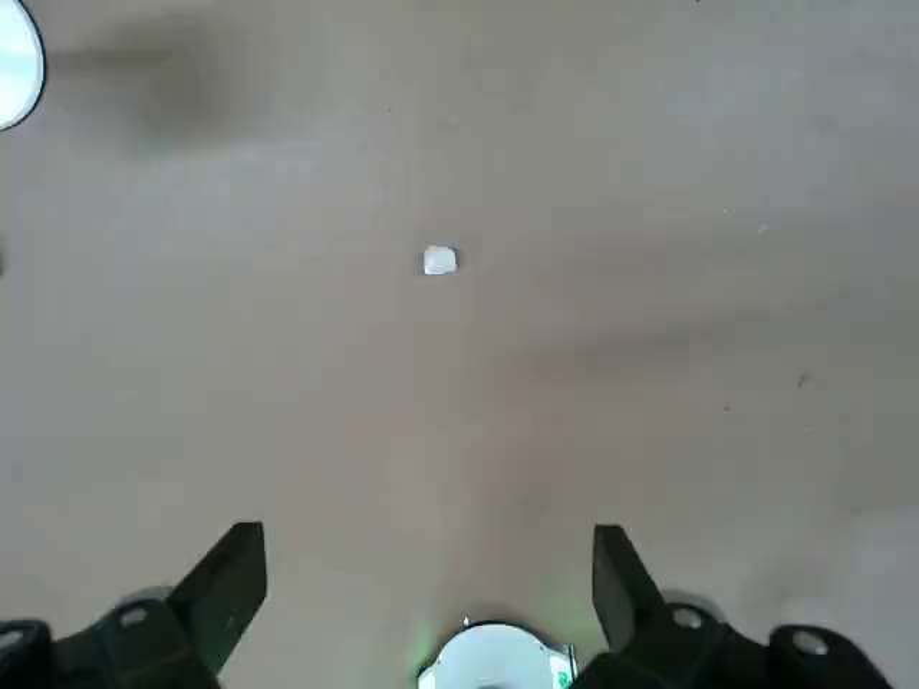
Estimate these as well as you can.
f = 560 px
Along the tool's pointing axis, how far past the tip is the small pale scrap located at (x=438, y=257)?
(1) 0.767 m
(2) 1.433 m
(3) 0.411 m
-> 3
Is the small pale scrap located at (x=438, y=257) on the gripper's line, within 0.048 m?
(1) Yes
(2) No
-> 2
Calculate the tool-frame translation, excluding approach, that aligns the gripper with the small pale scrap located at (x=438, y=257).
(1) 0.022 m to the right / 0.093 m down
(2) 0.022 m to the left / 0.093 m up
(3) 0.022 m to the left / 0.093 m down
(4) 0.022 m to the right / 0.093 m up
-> 2
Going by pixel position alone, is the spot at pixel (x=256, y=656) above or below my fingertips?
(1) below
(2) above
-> 1
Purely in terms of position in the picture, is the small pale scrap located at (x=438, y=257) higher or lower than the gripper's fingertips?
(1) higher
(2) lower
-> 1
